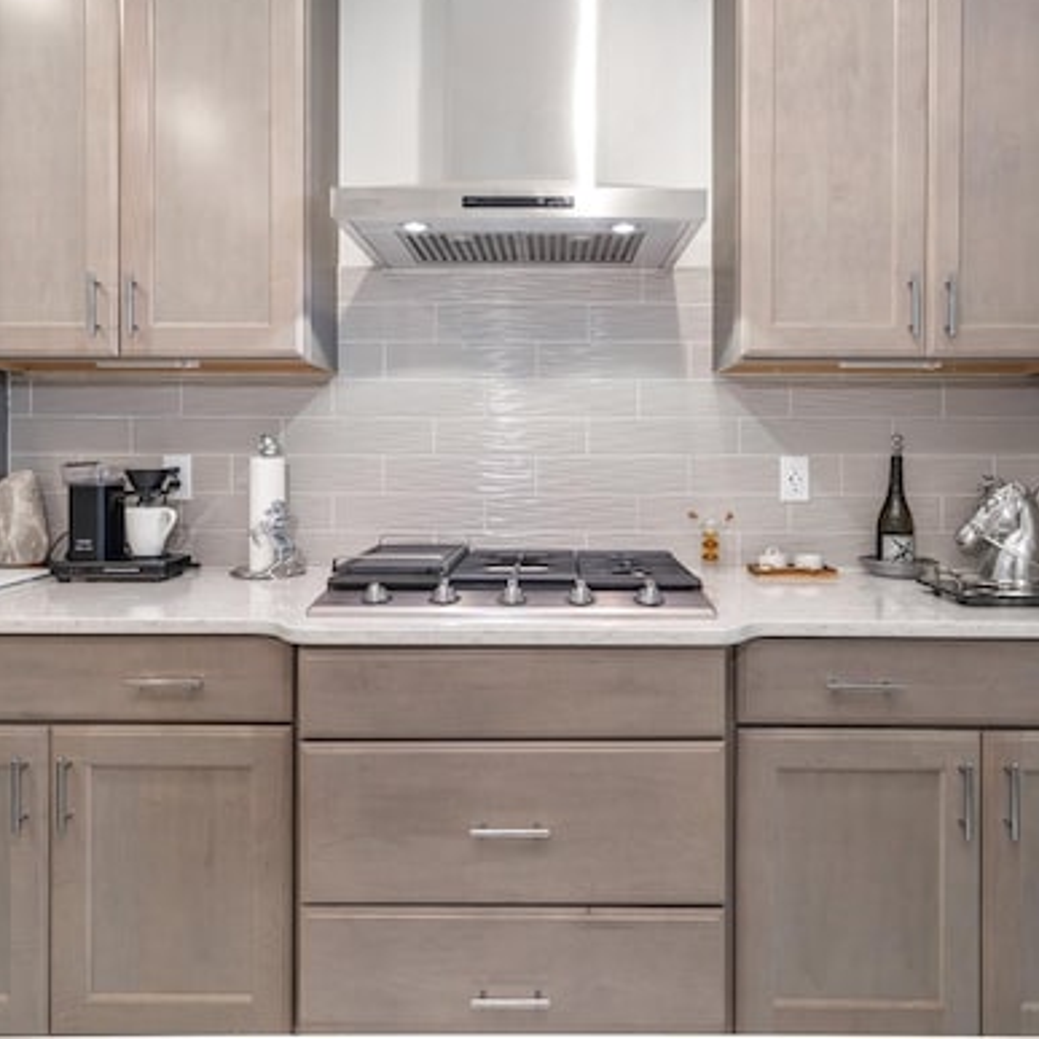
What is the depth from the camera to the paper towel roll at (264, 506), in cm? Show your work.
Edge pixels: (268, 456), (267, 571)
True span parallel to the image plane: about 27.8 cm
Apparent span = sqrt((268 - 267)^2 + (571 - 456)^2) = 115 px
Focal length: about 990 px
Distance from the camera = focal length * true span / apparent span = 990 * 27.8 / 115 = 239.3 cm
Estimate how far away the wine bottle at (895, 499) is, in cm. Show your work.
Edge pixels: (895, 436), (895, 565)
True span parallel to the image plane: about 32.8 cm
Apparent span = 565 - 436 = 129 px
Distance from the camera = focal length * true span / apparent span = 990 * 32.8 / 129 = 251.7 cm
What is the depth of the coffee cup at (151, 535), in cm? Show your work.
Edge pixels: (124, 523), (177, 523)
True span parallel to the image plane: about 12.8 cm
Apparent span = 177 - 124 = 53 px
Distance from the camera = focal length * true span / apparent span = 990 * 12.8 / 53 = 239.1 cm
